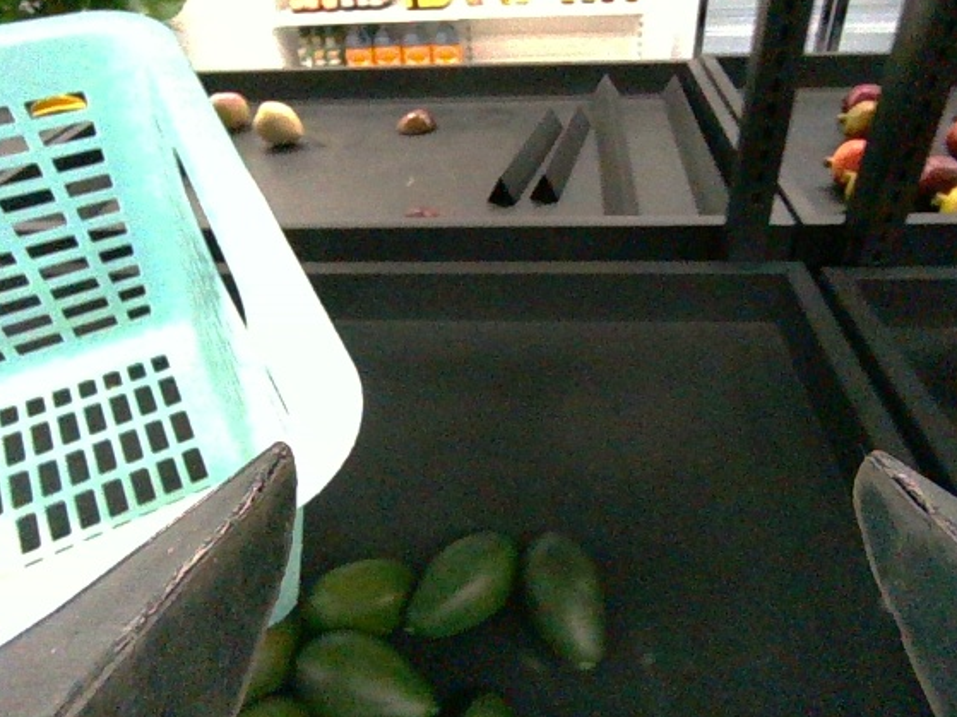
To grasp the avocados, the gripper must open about 6.0 cm.
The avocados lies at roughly 47.6 cm from the camera.
